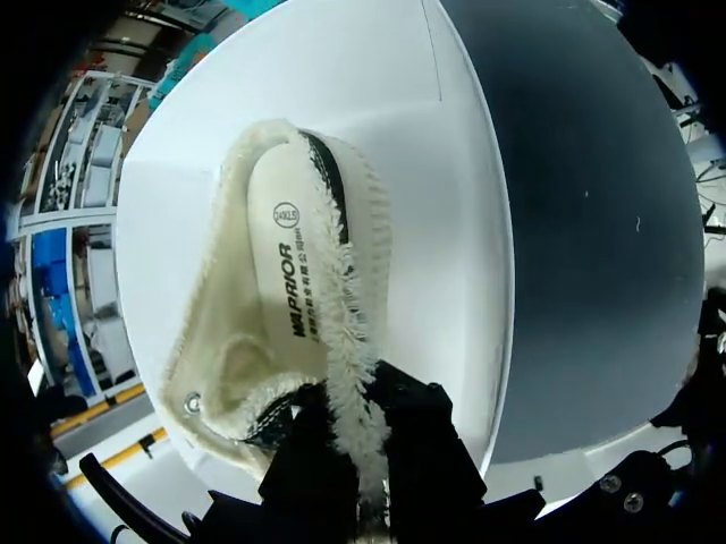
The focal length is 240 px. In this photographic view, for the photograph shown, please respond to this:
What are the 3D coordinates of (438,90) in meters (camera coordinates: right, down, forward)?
(0.053, -0.147, 0.138)

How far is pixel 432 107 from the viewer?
0.527ft

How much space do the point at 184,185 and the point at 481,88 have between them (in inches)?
13.17

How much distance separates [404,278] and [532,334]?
120mm

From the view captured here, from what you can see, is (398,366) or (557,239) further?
(398,366)

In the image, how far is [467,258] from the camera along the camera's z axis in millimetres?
173

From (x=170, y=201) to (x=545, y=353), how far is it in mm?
412

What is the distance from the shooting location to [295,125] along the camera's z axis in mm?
181

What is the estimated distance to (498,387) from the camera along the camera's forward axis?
175mm

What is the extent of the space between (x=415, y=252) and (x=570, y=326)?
15.3 cm

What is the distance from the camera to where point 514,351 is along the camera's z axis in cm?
16.8

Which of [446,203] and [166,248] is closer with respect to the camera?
[446,203]

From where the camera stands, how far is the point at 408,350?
197 millimetres

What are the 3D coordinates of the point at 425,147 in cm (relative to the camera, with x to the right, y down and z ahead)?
(4.5, -10.6, 16.9)

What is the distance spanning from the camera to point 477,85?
14.5 cm

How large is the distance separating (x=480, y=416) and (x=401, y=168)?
23.4 centimetres

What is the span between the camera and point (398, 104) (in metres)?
0.163

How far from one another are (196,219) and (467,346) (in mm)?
328

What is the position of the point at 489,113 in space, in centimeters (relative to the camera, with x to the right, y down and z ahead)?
(10.0, -13.9, 14.8)

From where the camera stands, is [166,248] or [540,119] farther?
[166,248]

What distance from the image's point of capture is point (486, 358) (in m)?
0.177
